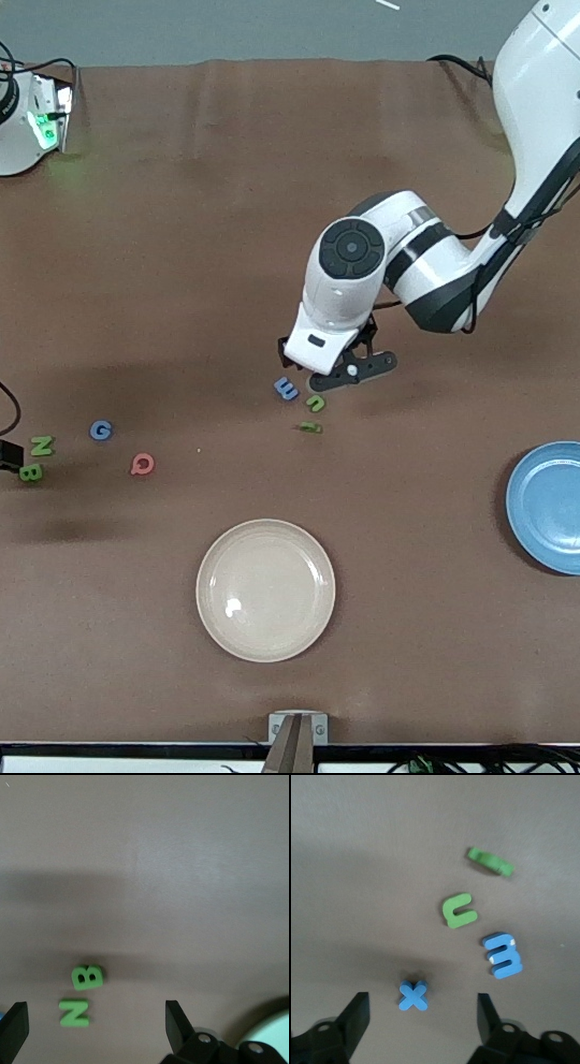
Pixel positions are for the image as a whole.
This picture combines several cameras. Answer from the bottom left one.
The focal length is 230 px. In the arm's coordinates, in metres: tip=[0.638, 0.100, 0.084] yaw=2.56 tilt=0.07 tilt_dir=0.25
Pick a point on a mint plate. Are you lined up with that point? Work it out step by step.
Mint plate: pixel (276, 1035)
Spot straight below the gripper: (105, 963)
Error right in the picture ≈ 0.188 m
Error up in the picture ≈ -0.084 m
Picture right, in the arm's axes = (cos(yaw), sin(yaw)) = (cos(2.56), sin(2.56)) = (-0.836, 0.549)
Picture up, in the arm's axes = (-sin(yaw), cos(yaw)) = (-0.549, -0.836)
Move = error right × picture right + error up × picture up = 0.188 × (-0.836, 0.549) + (-0.084) × (-0.549, -0.836) = (-0.111, 0.173) m
Goal = tip + move = (0.638, 0.100) + (-0.111, 0.173) = (0.527, 0.273) m
Length of the move = √((-0.111)² + 0.173²) = 0.206 m
Lined up (within 0.02 m)? 0.206 ≥ 0.02, so no
